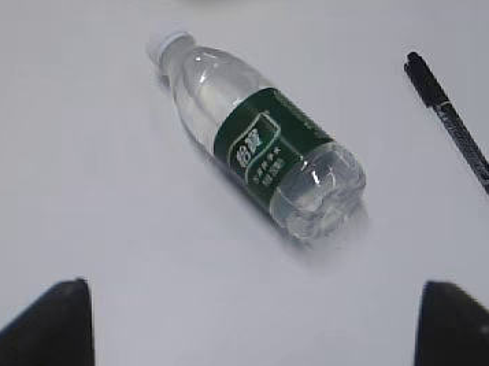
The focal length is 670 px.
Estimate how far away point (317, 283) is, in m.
0.391
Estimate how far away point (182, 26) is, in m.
0.511
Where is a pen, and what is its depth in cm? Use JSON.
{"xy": [433, 95], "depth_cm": 46.2}
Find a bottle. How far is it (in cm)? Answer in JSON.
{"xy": [306, 180], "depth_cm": 37.6}
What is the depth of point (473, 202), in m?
0.421
